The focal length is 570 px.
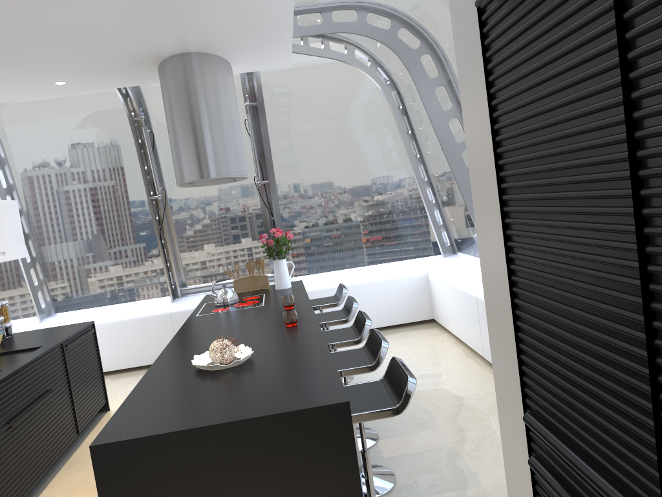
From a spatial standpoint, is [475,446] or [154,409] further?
[475,446]

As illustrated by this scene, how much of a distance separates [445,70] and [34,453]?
167 inches

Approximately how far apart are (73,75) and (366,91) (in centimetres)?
320

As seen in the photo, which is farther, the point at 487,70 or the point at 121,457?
the point at 121,457

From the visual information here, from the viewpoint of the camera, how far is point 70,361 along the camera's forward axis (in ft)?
15.0

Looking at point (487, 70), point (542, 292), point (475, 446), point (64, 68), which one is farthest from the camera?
point (64, 68)

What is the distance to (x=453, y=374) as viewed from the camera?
4.99m

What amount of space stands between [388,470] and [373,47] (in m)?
4.22

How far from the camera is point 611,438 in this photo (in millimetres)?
1138

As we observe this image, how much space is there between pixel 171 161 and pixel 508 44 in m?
5.68

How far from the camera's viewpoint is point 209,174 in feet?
14.5

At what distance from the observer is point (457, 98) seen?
492 centimetres

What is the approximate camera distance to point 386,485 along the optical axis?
3222mm

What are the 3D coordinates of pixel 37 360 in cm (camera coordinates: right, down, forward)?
(-205, 78, 401)

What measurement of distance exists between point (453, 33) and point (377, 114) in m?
5.03

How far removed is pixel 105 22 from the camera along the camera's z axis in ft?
11.4

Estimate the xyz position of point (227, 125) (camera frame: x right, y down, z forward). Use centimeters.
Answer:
(-83, -98, 457)

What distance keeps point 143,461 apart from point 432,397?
2.80 metres

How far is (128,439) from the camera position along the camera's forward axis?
219 cm

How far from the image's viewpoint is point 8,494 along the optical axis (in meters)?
3.37

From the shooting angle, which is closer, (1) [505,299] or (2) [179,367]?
(1) [505,299]

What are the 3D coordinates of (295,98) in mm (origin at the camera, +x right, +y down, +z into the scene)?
(-398, -1689, 6470)

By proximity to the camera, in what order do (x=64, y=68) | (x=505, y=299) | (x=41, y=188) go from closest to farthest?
(x=505, y=299), (x=64, y=68), (x=41, y=188)
